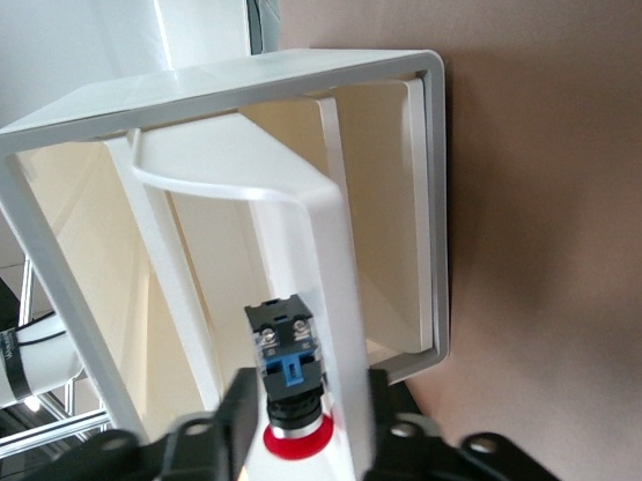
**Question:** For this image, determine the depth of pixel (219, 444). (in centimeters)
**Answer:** It's about 12.4 cm away.

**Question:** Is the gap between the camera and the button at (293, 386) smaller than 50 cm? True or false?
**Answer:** True.

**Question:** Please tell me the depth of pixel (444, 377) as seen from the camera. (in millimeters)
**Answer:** 449 mm from the camera.

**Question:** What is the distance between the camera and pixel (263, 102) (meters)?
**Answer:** Approximately 0.281 m.

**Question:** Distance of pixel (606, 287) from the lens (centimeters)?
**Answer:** 23.2 cm from the camera.

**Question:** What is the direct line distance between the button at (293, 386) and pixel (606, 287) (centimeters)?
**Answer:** Just about 17.2 cm.

